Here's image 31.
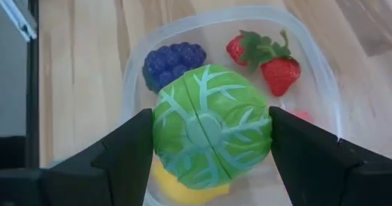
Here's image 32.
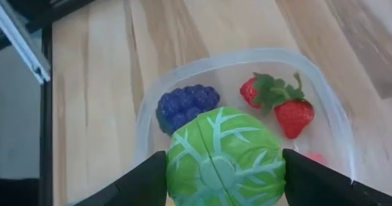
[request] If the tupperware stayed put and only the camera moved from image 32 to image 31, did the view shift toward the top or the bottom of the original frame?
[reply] The bottom.
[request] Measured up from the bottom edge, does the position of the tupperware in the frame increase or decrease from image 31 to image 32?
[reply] Decrease.
